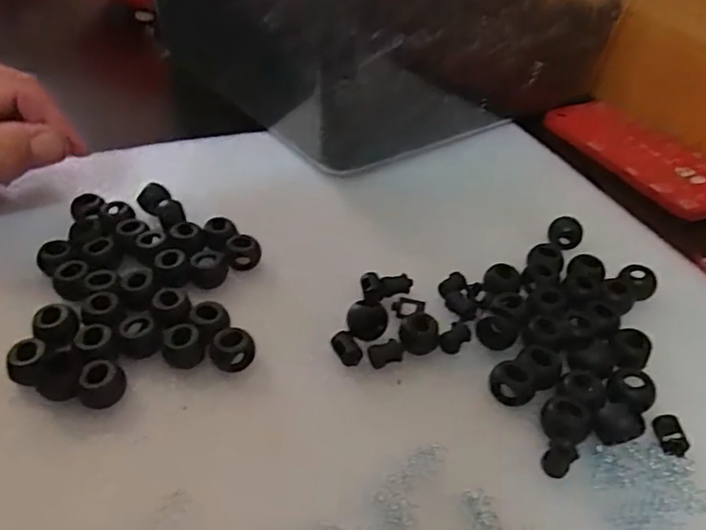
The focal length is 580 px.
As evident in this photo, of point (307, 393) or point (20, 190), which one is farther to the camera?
point (20, 190)

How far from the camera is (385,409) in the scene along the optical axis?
0.732ft

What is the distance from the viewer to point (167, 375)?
229mm

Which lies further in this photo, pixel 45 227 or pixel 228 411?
pixel 45 227

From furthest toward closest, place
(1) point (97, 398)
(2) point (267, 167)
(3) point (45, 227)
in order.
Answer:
(2) point (267, 167) > (3) point (45, 227) > (1) point (97, 398)

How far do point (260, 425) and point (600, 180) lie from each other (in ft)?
0.932

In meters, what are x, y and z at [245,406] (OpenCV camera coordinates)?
(-0.042, 0.055, 0.223)

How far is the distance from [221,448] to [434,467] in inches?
3.01

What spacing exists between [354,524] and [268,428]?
50mm

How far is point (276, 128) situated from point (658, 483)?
0.289 metres

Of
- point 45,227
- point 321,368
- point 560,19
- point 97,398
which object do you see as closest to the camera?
point 97,398

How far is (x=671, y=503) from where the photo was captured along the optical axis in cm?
19.8

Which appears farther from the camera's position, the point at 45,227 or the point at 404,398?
the point at 45,227

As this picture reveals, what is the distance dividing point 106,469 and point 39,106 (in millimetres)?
173

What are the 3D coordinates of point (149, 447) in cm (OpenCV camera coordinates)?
(-7.3, 6.6, 20.7)

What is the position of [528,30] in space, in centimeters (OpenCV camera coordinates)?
(12.7, -16.9, 41.6)

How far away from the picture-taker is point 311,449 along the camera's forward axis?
209 mm

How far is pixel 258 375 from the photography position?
9.25 inches

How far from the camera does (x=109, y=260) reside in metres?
0.263

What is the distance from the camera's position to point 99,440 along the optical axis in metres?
0.208

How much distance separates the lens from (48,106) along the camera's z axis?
0.272m

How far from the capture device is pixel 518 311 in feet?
0.831

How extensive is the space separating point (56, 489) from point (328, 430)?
0.309 ft
